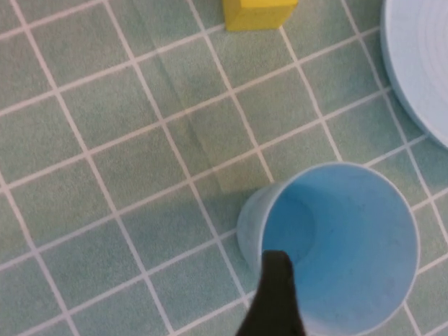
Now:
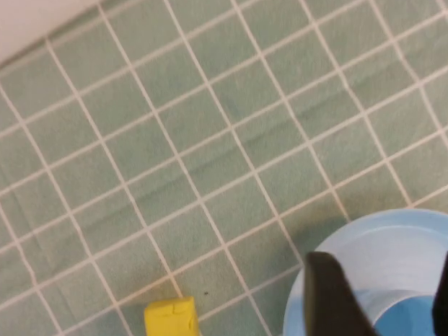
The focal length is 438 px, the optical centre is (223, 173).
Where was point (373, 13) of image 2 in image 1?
out of view
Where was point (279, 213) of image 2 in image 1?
out of view
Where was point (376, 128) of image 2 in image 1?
out of view
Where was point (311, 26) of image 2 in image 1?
out of view
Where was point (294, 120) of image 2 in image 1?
out of view
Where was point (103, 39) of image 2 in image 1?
out of view
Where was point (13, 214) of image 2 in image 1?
out of view
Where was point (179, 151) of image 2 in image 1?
out of view
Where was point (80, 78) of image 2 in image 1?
out of view
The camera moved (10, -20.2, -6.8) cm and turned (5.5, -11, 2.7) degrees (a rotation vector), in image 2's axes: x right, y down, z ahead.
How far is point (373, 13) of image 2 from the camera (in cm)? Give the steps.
Match in image 1: out of view, so can't triangulate
Depth ~ 37.2 cm
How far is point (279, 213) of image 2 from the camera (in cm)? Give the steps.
Match in image 1: out of view, so can't triangulate
Depth ~ 35.7 cm
